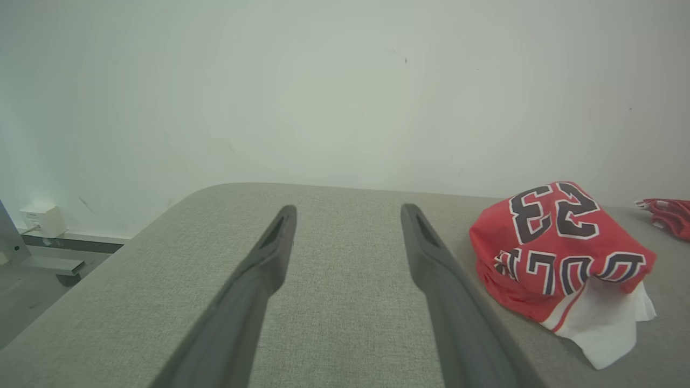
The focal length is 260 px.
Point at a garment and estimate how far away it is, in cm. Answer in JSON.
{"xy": [564, 265], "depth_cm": 22.0}
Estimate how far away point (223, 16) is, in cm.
52.7
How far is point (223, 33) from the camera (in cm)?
54.0
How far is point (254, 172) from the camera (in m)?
0.664
